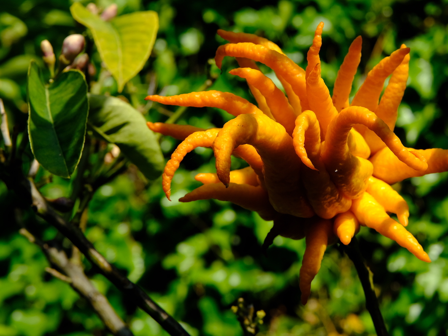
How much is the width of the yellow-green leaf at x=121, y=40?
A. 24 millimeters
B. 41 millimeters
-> B.
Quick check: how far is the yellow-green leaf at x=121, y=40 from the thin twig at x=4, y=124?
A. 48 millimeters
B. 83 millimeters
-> B.
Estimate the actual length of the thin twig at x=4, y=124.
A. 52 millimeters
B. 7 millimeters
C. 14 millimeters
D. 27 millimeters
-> D.
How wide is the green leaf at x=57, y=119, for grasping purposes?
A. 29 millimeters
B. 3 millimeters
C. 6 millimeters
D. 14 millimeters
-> A.
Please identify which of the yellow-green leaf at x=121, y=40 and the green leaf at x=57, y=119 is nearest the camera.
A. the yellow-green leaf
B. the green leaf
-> B.
